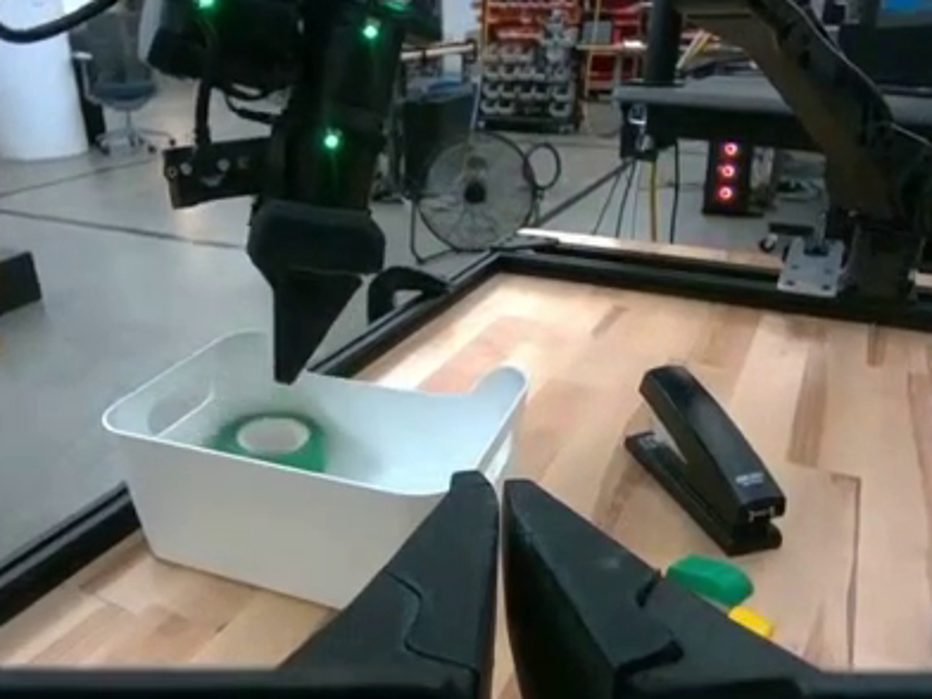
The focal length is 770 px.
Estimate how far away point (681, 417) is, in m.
0.446
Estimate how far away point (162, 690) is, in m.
0.035
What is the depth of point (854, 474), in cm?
47.0
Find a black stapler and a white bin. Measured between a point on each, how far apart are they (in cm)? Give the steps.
Black stapler: pixel (693, 452), depth ≈ 43.5 cm
White bin: pixel (291, 531), depth ≈ 35.4 cm
Gap across the image ≈ 21.5 cm
Depth gap = 43.5 − 35.4 = 8.1 cm
Straight-line distance = √(gap across the image² + depth gap²) = √(21.5² + 8.1²) = 23.0 cm
